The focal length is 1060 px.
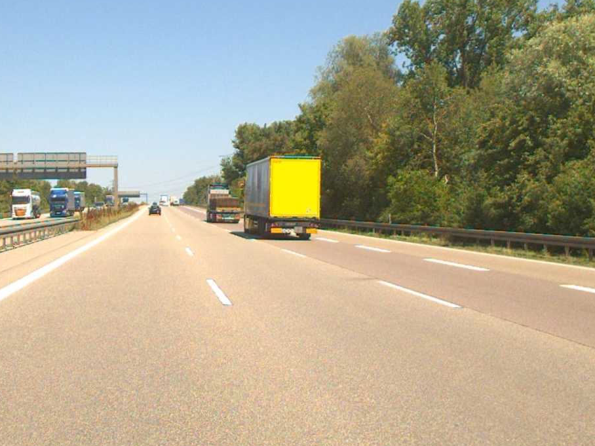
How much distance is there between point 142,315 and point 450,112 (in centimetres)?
4926

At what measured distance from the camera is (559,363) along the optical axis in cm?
1111

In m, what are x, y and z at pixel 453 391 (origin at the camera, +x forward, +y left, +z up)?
(9.26, -1.32, -1.38)

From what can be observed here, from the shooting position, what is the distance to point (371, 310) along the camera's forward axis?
1654 cm

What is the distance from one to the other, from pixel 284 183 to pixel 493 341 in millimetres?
40095

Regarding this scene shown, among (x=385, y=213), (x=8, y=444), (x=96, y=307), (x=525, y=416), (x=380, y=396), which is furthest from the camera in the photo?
(x=385, y=213)

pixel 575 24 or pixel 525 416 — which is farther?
pixel 575 24

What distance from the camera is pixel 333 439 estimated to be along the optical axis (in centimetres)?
708

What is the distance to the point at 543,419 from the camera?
8069 millimetres

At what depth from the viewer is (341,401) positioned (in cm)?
856

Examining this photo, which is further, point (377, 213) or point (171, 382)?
point (377, 213)

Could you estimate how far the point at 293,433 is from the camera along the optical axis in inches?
287

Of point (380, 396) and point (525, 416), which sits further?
point (380, 396)

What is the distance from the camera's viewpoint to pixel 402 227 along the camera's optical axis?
5925cm

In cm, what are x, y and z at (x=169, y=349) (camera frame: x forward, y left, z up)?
(1146, 139, -131)

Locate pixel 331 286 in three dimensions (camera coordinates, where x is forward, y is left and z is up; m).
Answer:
(21.53, -0.67, -1.22)

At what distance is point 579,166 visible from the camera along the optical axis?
41796 millimetres

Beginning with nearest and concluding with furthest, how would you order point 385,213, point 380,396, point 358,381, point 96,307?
point 380,396 → point 358,381 → point 96,307 → point 385,213

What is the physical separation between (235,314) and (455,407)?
286 inches

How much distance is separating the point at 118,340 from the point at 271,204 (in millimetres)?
40396

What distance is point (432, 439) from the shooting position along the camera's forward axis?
722 cm

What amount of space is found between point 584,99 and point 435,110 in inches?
962

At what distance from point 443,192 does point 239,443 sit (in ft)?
184
